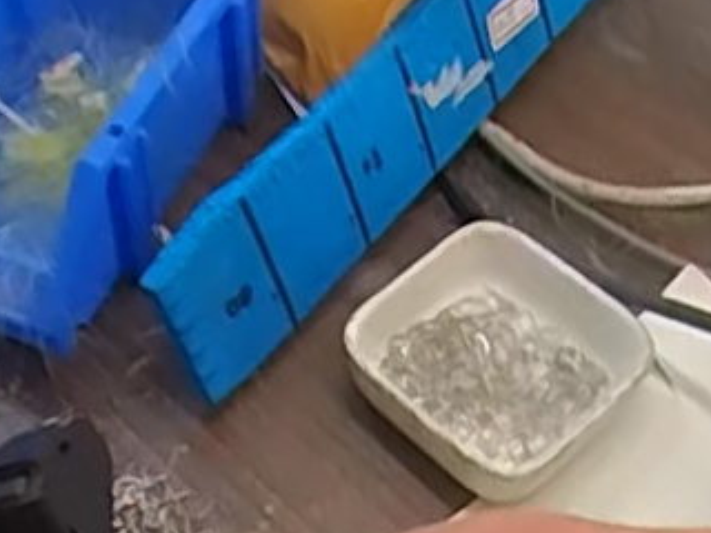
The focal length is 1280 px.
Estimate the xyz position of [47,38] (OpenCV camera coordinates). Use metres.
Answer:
(-0.137, -0.102, 0.558)

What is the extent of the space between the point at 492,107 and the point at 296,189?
4.70 inches

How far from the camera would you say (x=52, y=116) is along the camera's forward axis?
53.9 cm

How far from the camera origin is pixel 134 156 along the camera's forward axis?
0.440m

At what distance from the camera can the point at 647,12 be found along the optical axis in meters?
0.597

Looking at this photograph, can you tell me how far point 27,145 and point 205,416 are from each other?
15.1 centimetres

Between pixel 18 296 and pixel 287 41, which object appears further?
pixel 287 41

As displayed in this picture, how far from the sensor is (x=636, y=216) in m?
0.508

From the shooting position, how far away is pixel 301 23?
1.705 feet

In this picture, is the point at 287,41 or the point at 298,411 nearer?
the point at 298,411

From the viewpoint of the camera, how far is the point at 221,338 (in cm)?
44.0

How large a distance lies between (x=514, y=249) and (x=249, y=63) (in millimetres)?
133

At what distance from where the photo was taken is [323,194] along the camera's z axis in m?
0.458

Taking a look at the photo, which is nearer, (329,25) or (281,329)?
(281,329)

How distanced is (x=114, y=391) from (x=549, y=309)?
16.0 cm

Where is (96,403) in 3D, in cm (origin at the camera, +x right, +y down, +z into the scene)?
(-9.2, 4.9, 45.2)

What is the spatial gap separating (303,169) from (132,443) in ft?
0.370

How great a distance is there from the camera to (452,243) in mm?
468

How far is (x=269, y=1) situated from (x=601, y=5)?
0.546 ft

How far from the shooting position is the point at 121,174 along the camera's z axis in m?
0.437

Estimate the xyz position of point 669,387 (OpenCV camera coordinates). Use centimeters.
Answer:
(11.0, 4.2, 46.6)
